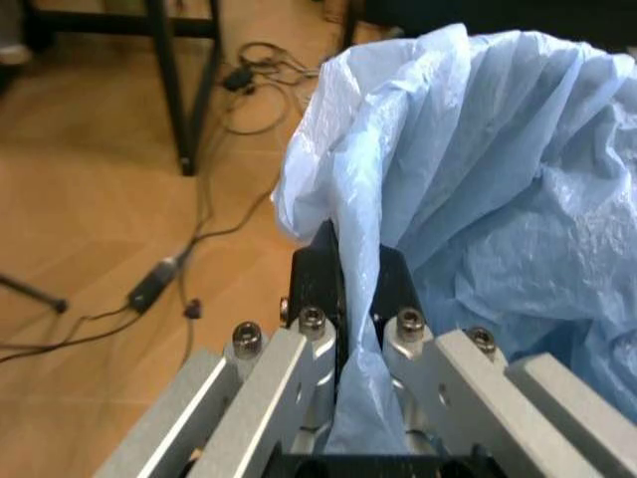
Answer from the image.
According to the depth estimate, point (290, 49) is one hundred eighty-three centimetres from the camera.
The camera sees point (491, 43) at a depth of fourteen centimetres.
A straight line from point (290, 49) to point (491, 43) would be one hundred eighty-six centimetres long.
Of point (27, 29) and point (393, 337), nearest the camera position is point (393, 337).
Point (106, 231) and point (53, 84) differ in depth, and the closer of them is point (106, 231).
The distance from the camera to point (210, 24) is one hundred sixty centimetres.
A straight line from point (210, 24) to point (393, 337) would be one hundred eighty-one centimetres long.
